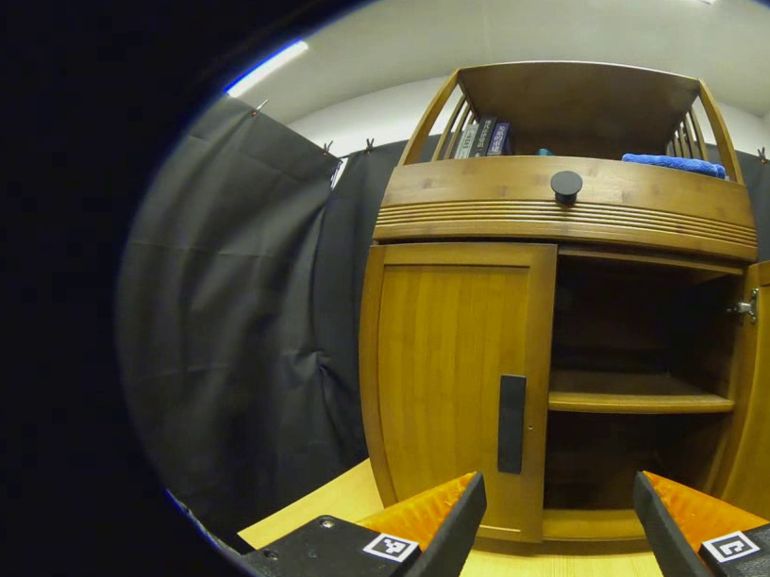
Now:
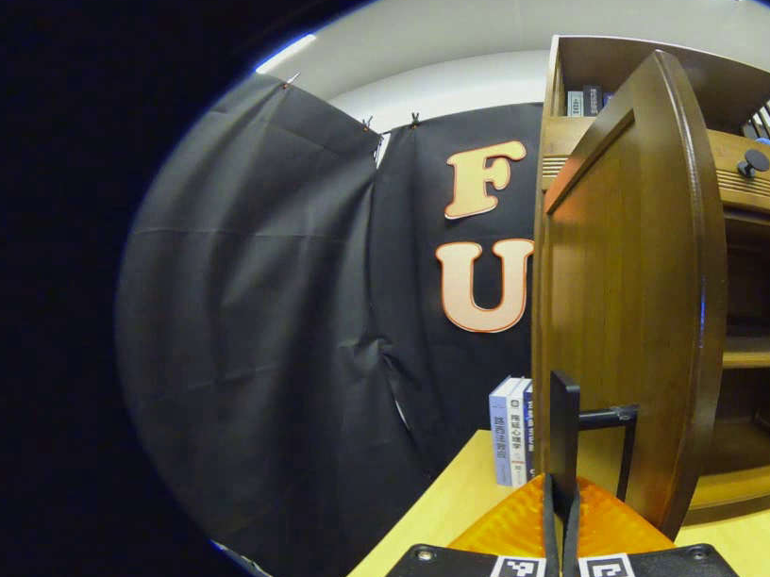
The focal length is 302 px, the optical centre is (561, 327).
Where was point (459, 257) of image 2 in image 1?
hidden
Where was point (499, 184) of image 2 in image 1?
hidden
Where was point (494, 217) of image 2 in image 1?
hidden
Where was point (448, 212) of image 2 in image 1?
hidden
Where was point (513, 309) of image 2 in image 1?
hidden
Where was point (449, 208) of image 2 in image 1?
hidden
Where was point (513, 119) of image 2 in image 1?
hidden
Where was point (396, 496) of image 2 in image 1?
hidden
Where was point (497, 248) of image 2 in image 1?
hidden
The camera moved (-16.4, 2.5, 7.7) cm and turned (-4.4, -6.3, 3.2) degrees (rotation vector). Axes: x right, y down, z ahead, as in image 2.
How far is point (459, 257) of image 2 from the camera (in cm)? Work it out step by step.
Same point in image 1: hidden, so can't triangulate
Depth by eye ≈ 61.0 cm
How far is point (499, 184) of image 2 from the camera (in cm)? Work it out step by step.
Same point in image 1: hidden, so can't triangulate
Depth by eye ≈ 58.9 cm
